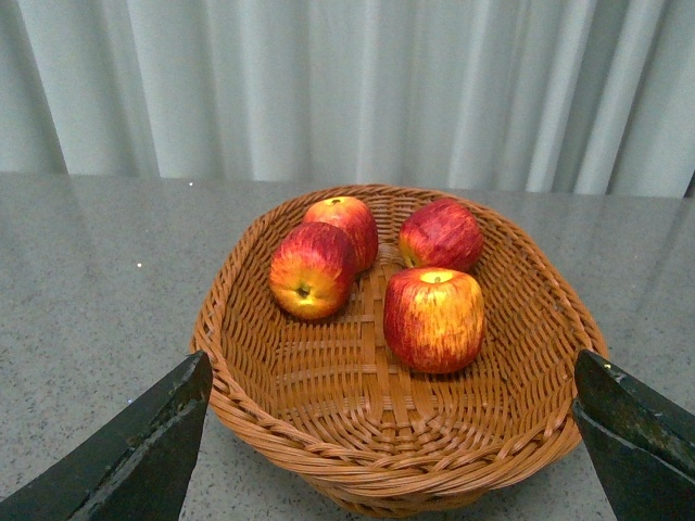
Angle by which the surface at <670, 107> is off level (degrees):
89
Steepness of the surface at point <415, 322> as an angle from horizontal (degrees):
70
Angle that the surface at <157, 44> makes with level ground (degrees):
89
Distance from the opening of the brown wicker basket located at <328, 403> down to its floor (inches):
2.3
